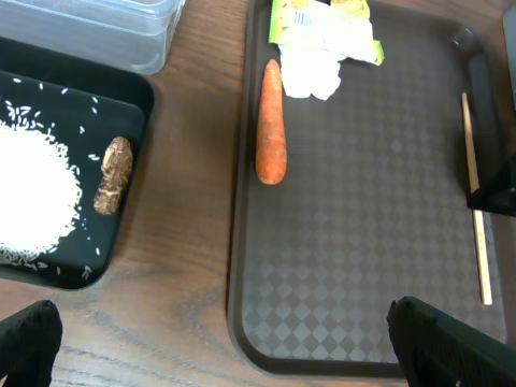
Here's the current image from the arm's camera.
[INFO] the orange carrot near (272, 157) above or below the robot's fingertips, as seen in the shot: above
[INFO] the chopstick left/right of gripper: right
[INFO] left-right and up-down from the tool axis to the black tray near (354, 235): 126 millimeters right, 115 millimeters down
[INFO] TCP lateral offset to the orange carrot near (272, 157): 42 millimeters right
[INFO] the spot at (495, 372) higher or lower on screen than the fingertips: lower
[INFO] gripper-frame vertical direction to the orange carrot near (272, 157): down
